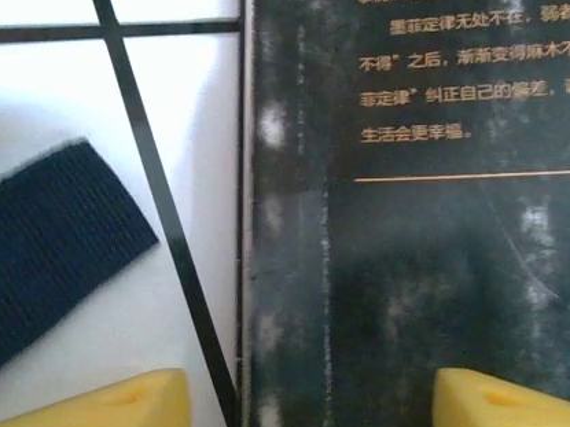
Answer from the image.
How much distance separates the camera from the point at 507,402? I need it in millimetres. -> 78
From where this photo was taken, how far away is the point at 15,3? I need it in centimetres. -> 10
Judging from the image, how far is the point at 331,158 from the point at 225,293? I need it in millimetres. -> 34
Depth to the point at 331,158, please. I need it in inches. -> 4
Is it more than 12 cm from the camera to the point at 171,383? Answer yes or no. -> No.
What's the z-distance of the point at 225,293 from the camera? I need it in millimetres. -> 110
